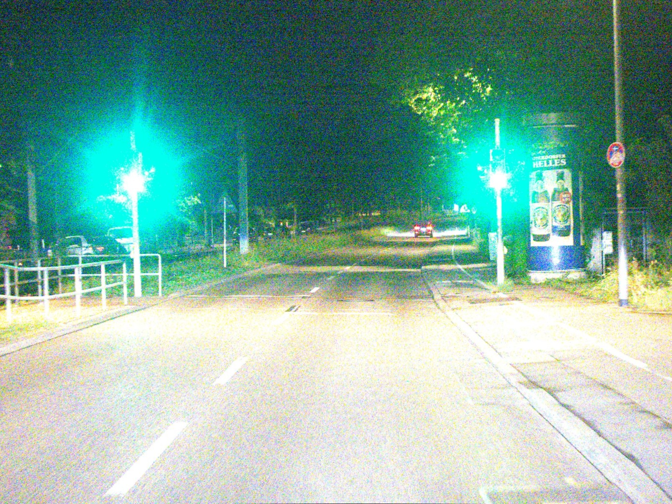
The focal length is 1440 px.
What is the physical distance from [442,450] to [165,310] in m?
17.6

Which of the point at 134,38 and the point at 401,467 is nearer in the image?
the point at 401,467

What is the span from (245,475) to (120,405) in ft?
13.3

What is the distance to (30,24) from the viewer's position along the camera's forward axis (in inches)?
2553

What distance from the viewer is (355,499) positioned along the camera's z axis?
328 inches

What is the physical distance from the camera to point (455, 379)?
15.2m

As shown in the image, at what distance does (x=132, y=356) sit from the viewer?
1764 cm

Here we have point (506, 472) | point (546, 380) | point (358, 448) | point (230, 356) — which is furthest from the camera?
point (230, 356)

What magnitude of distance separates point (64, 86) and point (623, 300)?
42.9 m

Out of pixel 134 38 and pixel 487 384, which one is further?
pixel 134 38

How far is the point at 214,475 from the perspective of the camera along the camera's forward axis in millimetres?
9117

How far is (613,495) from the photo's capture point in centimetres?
845

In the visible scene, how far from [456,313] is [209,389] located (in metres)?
13.3

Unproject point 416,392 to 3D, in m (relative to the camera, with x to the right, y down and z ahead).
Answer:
(0.78, 1.35, 13.90)

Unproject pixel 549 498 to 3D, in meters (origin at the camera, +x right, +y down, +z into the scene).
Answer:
(1.26, 1.45, 8.51)

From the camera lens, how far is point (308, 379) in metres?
15.1

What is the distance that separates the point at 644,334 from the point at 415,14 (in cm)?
3728

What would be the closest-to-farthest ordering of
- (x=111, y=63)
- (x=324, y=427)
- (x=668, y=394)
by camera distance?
(x=324, y=427)
(x=668, y=394)
(x=111, y=63)

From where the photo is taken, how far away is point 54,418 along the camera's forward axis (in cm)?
1179

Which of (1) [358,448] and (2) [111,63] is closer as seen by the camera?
(1) [358,448]

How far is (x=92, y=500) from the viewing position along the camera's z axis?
816 centimetres

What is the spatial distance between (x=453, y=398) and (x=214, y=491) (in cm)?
525

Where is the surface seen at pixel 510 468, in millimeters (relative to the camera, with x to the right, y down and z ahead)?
(1156, 1423, 9506)
